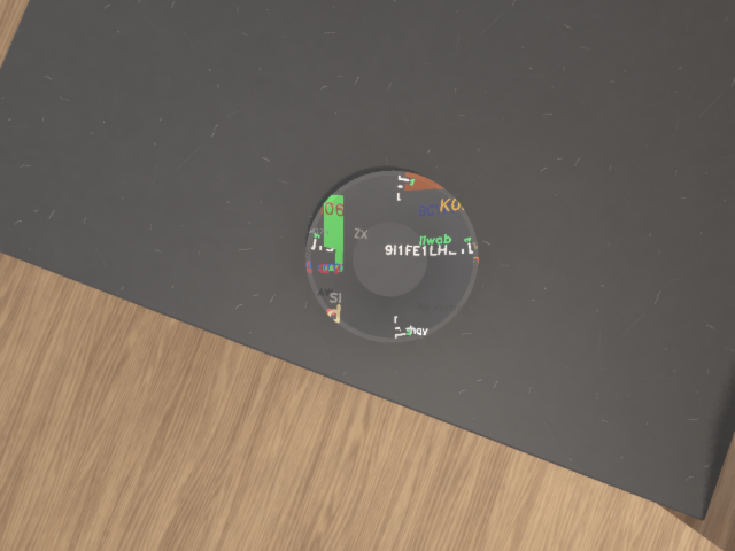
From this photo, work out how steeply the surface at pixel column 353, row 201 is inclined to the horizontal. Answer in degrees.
Approx. 45°.
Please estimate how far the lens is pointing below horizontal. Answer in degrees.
Approx. 87°.
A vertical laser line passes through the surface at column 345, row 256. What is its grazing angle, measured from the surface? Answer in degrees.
Approx. 45°.
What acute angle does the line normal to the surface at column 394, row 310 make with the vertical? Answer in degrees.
Approx. 45°.
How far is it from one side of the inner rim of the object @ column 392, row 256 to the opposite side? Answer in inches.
Approx. 5 inches.
